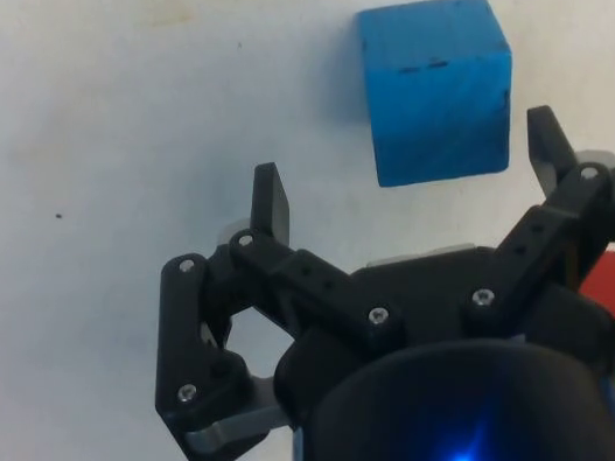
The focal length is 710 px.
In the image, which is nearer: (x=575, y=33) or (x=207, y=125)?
(x=575, y=33)

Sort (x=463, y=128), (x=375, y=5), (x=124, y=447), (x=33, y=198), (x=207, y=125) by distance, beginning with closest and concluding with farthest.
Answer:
(x=463, y=128)
(x=375, y=5)
(x=207, y=125)
(x=33, y=198)
(x=124, y=447)

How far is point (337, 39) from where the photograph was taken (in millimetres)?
286

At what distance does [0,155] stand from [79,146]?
3.6 centimetres

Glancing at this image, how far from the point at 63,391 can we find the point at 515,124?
298 millimetres

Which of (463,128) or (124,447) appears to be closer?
(463,128)

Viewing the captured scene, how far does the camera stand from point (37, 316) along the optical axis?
0.39 m

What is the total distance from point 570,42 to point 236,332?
0.22 meters

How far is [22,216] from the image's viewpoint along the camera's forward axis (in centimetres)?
34.3

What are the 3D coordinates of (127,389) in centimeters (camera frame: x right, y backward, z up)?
(-10.7, -42.2, -9.4)

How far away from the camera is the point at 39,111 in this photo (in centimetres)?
30.8

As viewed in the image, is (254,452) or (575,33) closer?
(575,33)

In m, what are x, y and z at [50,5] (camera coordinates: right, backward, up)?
(-0.099, -0.280, 0.087)

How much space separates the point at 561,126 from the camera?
0.31 metres

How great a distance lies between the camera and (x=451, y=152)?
255mm

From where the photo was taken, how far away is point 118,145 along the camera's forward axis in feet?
1.04

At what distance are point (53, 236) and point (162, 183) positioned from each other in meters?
0.07

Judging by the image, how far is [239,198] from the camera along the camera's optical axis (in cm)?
33.5

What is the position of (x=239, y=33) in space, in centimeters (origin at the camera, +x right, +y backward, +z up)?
(-2.7, -28.5, 7.8)

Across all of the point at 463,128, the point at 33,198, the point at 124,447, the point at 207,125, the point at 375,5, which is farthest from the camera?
the point at 124,447

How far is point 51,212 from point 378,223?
156mm

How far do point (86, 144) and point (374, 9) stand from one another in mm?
138

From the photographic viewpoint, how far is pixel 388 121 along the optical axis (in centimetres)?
24.7
